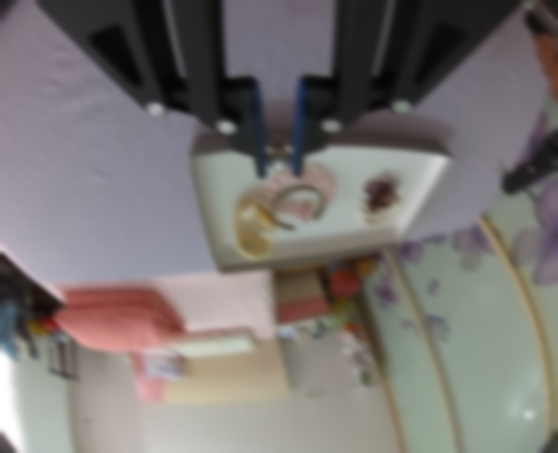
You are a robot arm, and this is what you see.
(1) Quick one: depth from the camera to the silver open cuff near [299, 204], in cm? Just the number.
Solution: 29.5
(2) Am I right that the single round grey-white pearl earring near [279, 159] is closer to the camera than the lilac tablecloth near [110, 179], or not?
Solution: Yes.
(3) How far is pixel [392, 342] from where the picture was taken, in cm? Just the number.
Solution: 156.8
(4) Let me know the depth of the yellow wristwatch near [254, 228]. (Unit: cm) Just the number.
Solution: 31.8
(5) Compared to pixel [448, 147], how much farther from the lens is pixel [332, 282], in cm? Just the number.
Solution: 164.9
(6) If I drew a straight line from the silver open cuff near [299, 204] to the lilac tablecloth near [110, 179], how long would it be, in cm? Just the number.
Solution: 23.5
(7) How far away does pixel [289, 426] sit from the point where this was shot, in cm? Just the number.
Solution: 144.6
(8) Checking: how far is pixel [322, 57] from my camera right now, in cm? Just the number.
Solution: 16.0
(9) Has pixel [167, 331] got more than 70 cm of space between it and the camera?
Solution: Yes.
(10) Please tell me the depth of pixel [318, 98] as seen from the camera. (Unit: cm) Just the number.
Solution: 6.4
